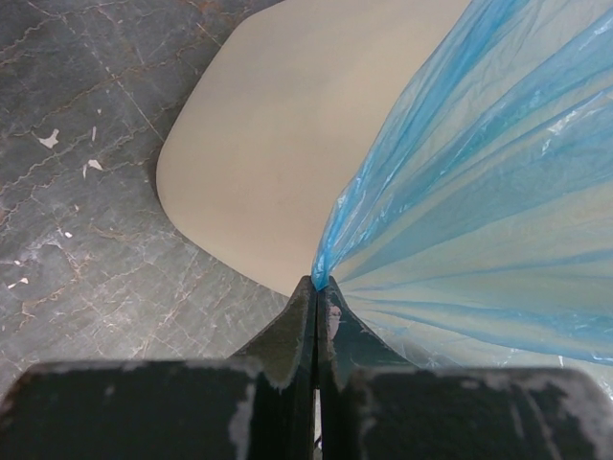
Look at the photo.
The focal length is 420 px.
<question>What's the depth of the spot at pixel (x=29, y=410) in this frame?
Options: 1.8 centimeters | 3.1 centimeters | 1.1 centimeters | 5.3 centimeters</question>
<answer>3.1 centimeters</answer>
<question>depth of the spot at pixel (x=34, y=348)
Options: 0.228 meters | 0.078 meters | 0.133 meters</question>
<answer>0.228 meters</answer>
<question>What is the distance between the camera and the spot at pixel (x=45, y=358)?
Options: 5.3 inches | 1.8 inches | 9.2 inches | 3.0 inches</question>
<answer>9.2 inches</answer>
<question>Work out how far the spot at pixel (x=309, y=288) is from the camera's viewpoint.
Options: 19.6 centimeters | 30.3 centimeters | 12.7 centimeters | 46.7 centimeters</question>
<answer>12.7 centimeters</answer>
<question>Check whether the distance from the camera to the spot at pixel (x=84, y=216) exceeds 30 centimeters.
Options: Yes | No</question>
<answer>No</answer>
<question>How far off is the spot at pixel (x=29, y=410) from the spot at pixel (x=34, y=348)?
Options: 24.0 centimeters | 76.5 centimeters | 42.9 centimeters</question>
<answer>24.0 centimeters</answer>
